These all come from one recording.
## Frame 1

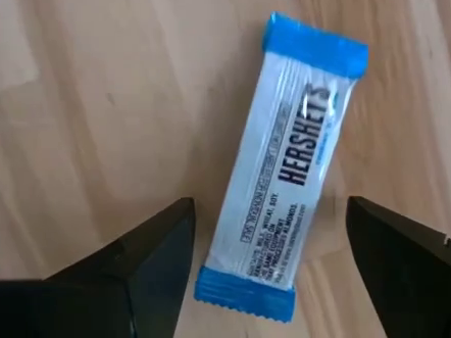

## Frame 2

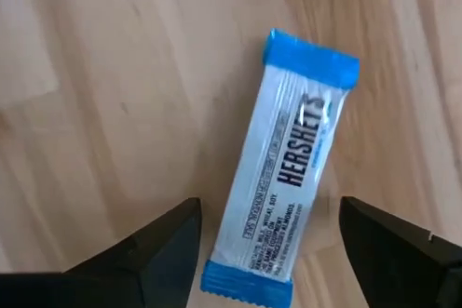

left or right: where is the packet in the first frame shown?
right
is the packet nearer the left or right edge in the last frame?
right
